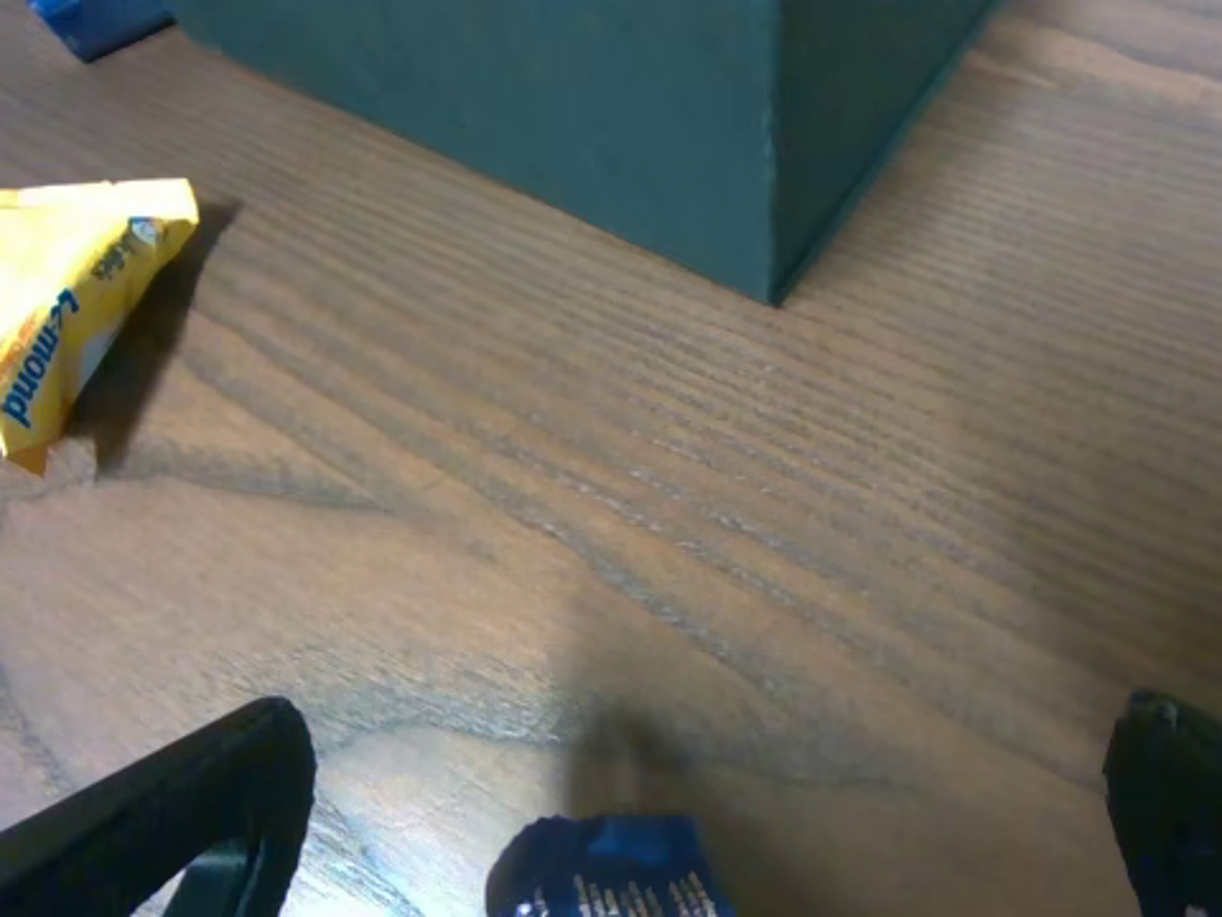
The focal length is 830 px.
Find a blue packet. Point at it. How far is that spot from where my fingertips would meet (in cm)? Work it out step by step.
Where the fingertips would meet: at (701, 758), depth ≈ 9.5 cm
Blue packet: at (617, 864), depth ≈ 11.9 cm
Forward = object depth − fingertip depth = 11.9 − 9.5 = 2.4 cm
Right of the fingertips ≈ -1.2 cm
Down from the fingertips ≈ 2.5 cm
Distance = √(forward² + right² + down²) = √(2.4² + (-1.2)² + 2.5²) = 3.7 cm
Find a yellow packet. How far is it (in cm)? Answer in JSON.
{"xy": [29, 266], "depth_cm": 17.5}
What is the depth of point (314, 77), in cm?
22.5
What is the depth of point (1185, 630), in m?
0.149
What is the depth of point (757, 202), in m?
0.162
